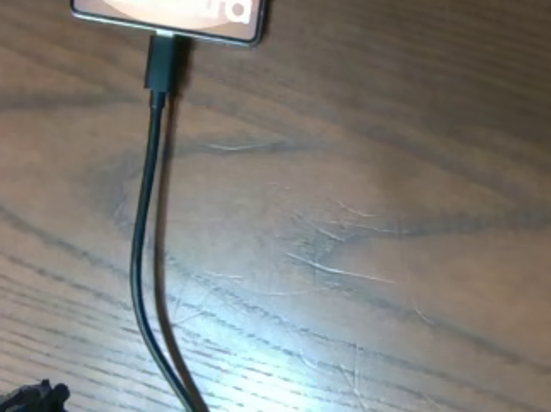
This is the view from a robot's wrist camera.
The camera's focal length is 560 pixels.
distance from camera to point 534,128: 222 mm.
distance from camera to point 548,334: 222 mm.
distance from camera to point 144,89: 250 mm.
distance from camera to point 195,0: 238 mm.
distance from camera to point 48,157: 258 mm.
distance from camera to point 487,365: 226 mm.
